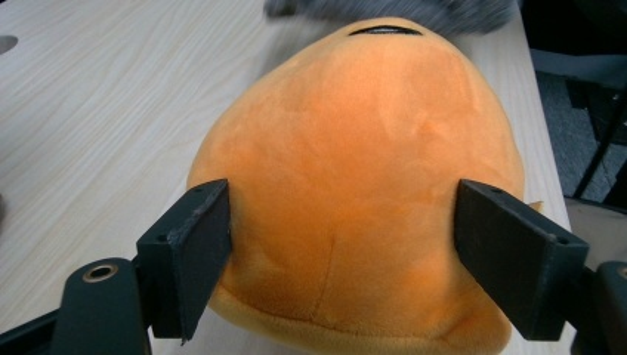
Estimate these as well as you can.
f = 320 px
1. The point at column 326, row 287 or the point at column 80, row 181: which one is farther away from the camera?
point at column 80, row 181
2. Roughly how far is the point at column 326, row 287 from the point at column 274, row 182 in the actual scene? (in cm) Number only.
3.2
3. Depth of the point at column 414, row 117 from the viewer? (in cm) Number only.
8.9
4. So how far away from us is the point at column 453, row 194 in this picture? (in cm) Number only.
8.9
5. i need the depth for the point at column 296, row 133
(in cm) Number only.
8.6
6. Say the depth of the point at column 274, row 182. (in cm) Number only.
8.8
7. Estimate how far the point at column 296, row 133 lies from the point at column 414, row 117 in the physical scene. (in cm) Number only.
3.3
